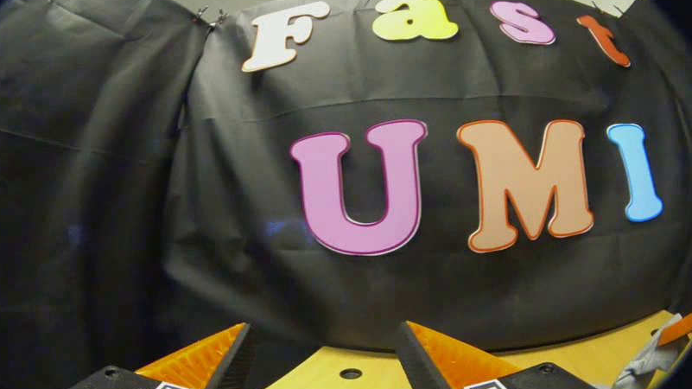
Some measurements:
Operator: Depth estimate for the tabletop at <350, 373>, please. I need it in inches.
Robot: 19.9 in
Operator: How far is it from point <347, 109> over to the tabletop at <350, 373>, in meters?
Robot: 0.704 m
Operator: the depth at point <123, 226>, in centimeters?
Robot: 48.5 cm
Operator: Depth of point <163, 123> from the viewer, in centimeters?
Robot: 62.4 cm
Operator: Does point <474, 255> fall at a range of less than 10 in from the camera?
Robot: no
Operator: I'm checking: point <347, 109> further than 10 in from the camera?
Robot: yes
